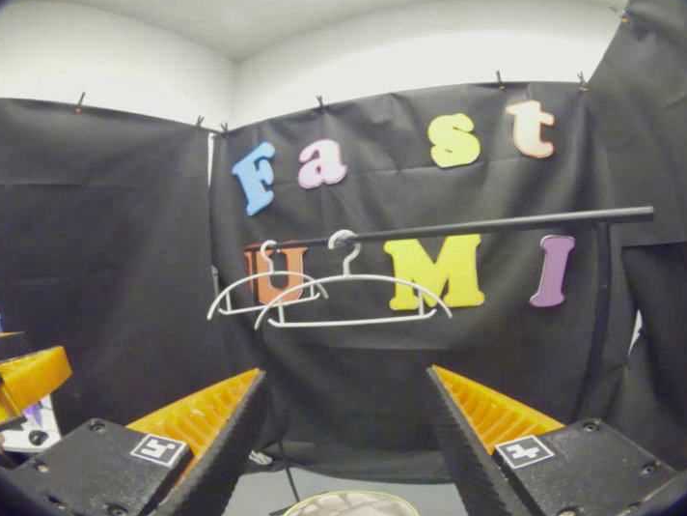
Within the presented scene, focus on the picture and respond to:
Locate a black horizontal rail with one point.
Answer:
(499, 225)

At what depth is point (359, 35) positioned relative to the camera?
161.4 cm

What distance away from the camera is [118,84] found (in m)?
1.39

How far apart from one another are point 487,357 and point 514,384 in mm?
179

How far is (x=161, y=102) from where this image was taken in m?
1.67

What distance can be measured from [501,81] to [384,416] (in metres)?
1.72

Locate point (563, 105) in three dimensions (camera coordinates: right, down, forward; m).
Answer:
(0.937, -0.734, 0.915)

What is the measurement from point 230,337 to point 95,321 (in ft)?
2.22

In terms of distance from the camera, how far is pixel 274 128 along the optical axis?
1403 millimetres

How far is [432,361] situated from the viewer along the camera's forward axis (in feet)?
3.51

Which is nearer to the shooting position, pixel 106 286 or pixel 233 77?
pixel 106 286

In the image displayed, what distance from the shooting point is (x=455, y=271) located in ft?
3.44

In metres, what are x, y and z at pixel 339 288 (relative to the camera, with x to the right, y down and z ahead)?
(-0.017, 0.137, 1.212)

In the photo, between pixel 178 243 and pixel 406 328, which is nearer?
pixel 406 328

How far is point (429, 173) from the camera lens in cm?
113.0

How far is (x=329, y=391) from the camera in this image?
1.21m

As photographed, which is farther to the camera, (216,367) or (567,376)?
(216,367)

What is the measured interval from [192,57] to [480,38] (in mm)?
2162
